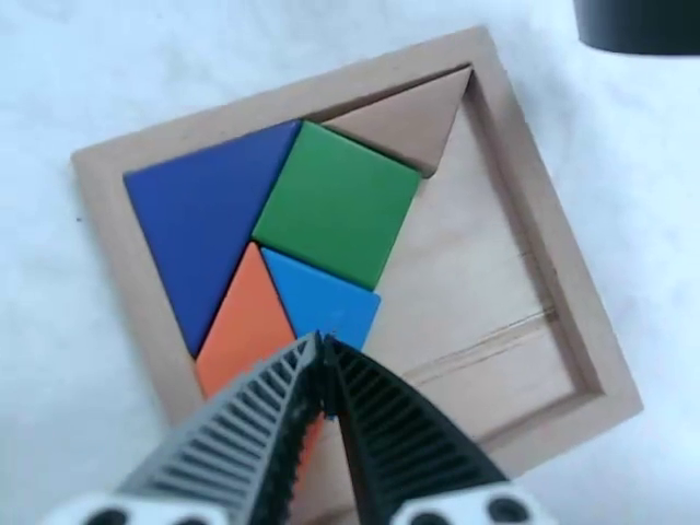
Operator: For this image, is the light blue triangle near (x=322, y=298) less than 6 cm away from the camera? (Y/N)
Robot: N.
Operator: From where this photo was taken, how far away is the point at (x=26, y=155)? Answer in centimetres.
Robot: It's 13.8 cm away.
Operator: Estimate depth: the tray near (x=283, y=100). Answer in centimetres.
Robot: Around 14.1 cm.
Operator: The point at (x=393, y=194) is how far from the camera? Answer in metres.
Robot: Somewhere near 0.140 m.
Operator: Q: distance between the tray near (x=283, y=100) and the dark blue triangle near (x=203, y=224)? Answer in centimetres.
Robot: About 4.2 cm, straight-line.
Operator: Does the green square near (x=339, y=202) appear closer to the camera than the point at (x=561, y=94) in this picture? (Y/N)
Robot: Y.
